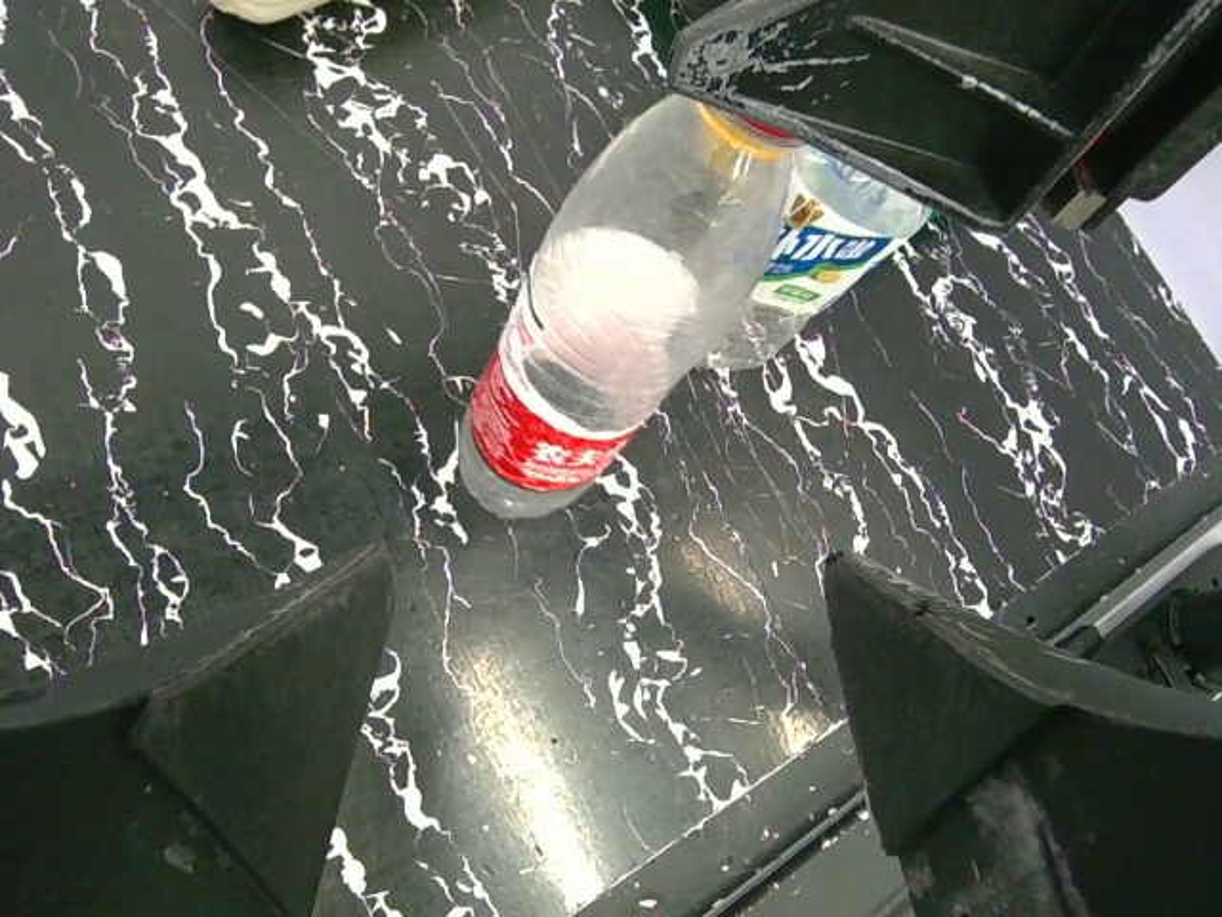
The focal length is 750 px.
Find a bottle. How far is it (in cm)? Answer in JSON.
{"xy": [646, 266], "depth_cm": 20.1}
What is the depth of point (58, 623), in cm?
30.2
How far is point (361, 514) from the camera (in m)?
0.357
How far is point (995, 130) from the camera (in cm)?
15.3
